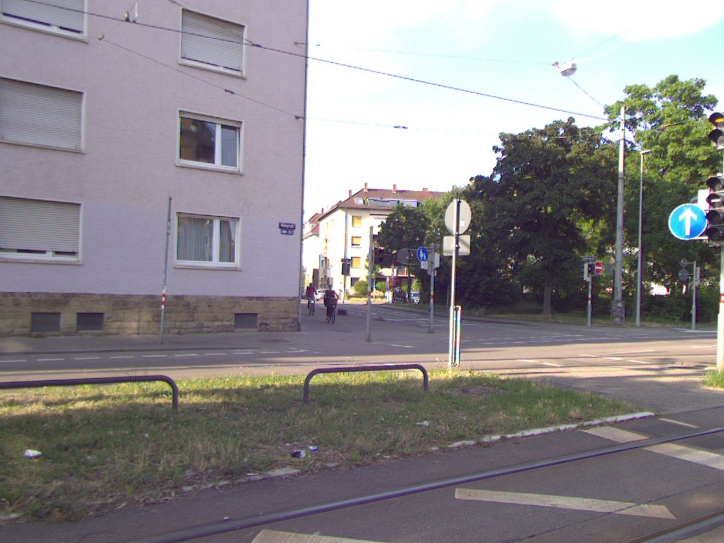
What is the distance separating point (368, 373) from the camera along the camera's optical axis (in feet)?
30.2

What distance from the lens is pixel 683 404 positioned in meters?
8.05

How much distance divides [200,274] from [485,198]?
22.8 m

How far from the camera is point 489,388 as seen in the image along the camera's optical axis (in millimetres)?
8456

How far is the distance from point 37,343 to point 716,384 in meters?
13.8

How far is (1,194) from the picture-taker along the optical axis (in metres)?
15.4

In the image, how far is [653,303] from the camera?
1411 inches

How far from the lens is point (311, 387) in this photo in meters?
8.13

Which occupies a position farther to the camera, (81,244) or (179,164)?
(179,164)

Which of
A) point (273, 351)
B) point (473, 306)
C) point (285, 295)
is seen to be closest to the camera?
point (273, 351)

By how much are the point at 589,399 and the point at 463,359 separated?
4.91 m

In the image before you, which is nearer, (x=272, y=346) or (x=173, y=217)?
(x=272, y=346)

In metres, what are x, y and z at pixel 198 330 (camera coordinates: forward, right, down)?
(17.66, -4.79, 1.67)

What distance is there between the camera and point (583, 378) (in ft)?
32.4

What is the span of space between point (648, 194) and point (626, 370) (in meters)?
24.4

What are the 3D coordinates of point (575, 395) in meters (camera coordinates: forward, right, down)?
(8.11, 2.87, 1.60)

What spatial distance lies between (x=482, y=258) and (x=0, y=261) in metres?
33.3

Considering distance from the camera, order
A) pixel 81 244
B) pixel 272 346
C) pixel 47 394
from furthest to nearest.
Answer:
pixel 81 244
pixel 272 346
pixel 47 394

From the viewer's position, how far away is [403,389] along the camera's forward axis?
788 centimetres

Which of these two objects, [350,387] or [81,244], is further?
[81,244]

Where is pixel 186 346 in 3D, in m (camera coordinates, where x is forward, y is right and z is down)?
(14.39, -4.21, 1.73)

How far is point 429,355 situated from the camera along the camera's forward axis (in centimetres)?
1306

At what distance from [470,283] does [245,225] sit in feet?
87.9
